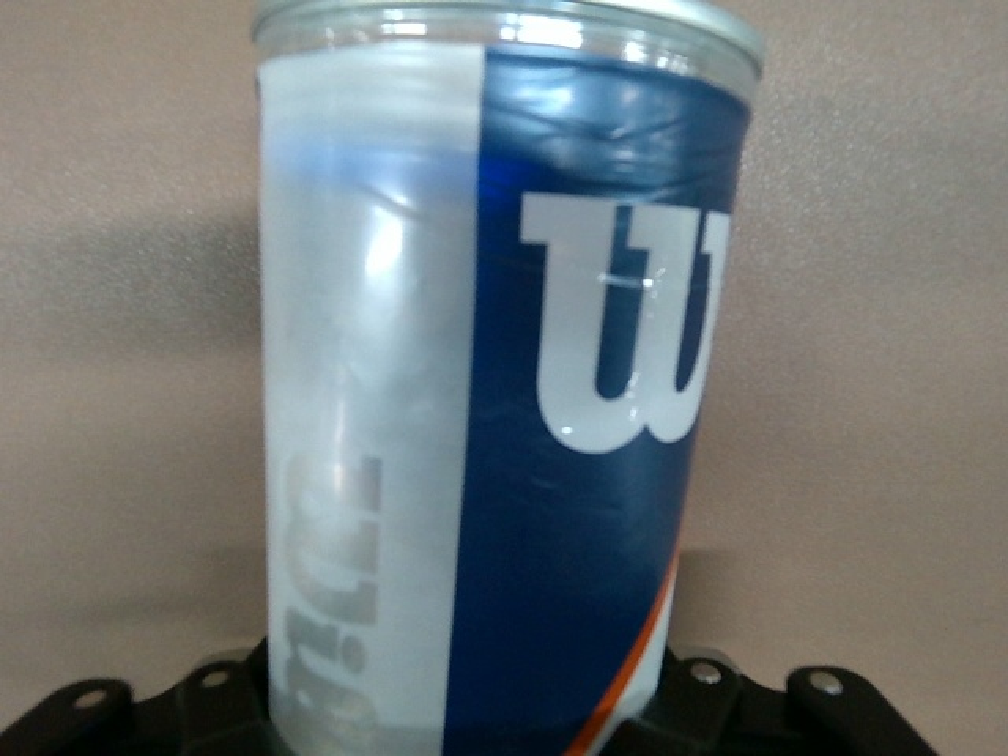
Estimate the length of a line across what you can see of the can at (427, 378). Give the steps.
True size ≈ 6.5 cm
Edges: (263, 378), (704, 378)
Size in the image = 704 − 263 = 441 px
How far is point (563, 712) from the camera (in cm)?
8.9
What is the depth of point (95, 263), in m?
0.144
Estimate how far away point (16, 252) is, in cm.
14.5
